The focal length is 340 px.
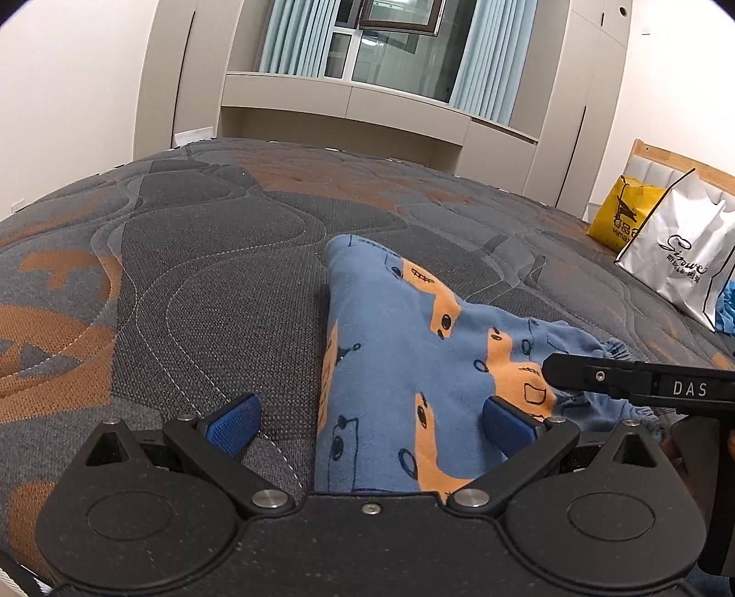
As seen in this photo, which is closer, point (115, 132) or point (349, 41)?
point (115, 132)

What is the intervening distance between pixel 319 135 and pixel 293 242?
1901 mm

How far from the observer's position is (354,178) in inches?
29.53

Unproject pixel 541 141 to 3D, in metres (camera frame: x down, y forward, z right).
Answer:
(-1.076, 1.723, 1.036)

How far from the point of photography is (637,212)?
28.88 inches

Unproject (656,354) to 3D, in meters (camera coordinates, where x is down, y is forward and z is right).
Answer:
(0.048, 0.326, 0.362)

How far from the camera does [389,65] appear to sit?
205.6 cm

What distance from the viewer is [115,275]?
0.734ft

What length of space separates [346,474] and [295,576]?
54 millimetres

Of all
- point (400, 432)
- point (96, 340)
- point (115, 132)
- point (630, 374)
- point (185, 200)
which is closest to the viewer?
point (400, 432)

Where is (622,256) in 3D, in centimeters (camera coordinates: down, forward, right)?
(-15.9, 72.5, 66.1)

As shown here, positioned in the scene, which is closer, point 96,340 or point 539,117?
point 96,340

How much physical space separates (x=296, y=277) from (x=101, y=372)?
0.574ft

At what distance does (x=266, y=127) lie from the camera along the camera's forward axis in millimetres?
1858

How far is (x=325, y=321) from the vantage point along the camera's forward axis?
0.768 ft

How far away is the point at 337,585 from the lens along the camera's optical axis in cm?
4.1

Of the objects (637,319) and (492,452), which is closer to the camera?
(492,452)

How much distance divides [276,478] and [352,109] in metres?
1.863

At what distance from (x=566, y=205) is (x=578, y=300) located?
199.6cm

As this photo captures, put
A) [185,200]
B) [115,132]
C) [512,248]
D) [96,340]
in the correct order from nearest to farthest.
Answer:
[96,340] < [185,200] < [512,248] < [115,132]

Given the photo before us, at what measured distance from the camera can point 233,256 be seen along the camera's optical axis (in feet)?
0.955

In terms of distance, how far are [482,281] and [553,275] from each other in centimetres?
18.3

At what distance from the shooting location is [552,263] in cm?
52.6
